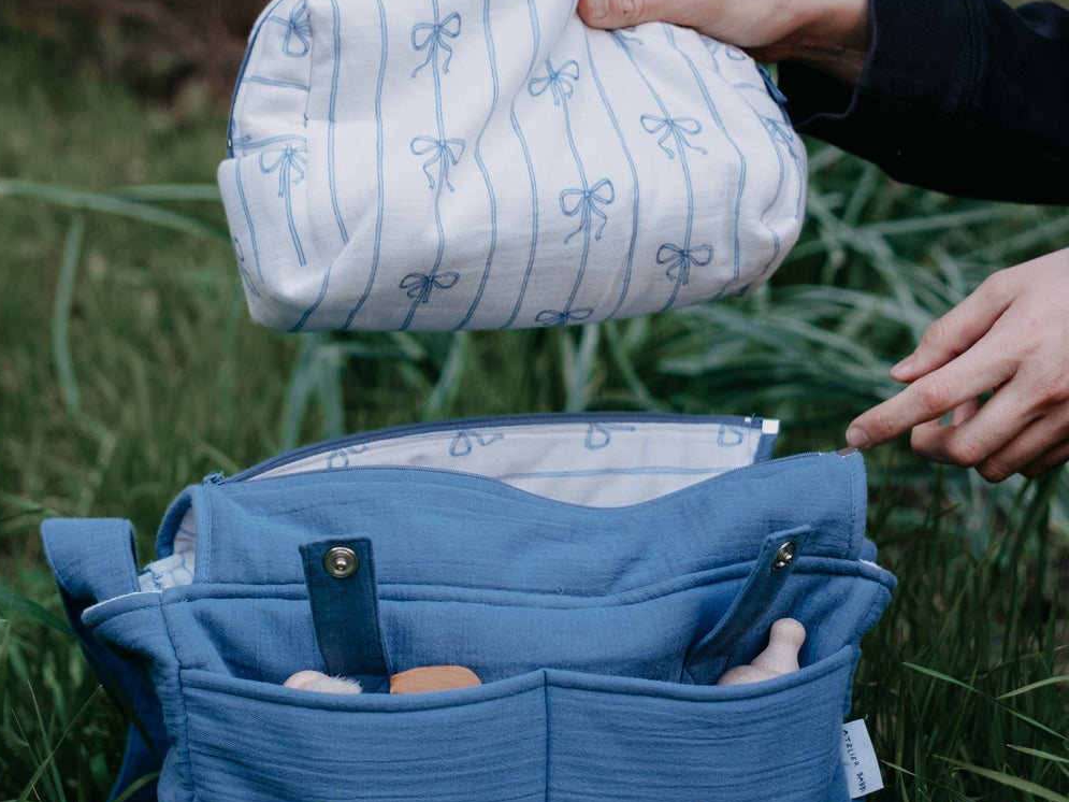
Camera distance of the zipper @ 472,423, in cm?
Approximately 91.4 cm

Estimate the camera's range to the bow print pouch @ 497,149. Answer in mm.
Approximately 860 mm

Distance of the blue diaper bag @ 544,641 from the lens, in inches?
Approximately 32.3 in

